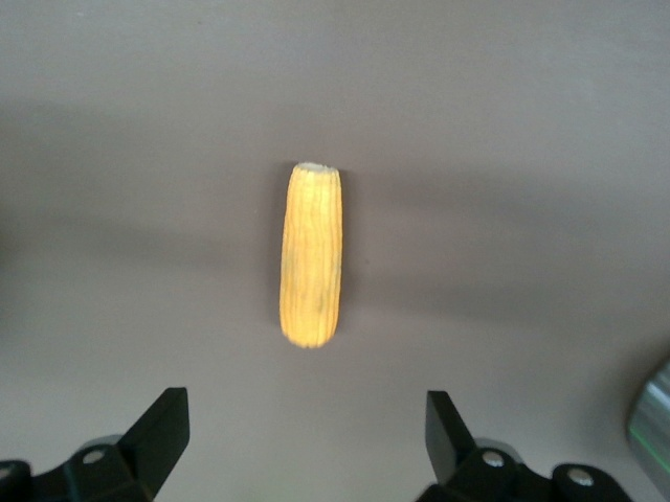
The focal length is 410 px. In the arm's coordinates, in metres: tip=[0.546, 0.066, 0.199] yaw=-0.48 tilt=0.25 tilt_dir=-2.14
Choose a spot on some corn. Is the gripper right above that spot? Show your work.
Corn: at (311, 255)
Going straight down, the gripper lands at: (325, 256)
Error right in the picture ≈ -0.012 m
Error up in the picture ≈ 0.001 m
Picture right, in the arm's axes = (cos(yaw), sin(yaw)) = (cos(-0.48), sin(-0.48)) = (0.887, -0.462)
Picture up, in the arm's axes = (-sin(yaw), cos(yaw)) = (0.462, 0.887)
Move = error right * picture right + error up * picture up = -0.012 * (0.887, -0.462) + 0.001 * (0.462, 0.887) = (-0.010, 0.006) m
Target = tip + move = (0.546, 0.066) + (-0.010, 0.006) = (0.536, 0.072) m
Distance to move = sqrt((-0.010)^2 + 0.006^2) = 0.012 m
Lined up (within 0.02 m)? 0.012 < 0.02, so yes
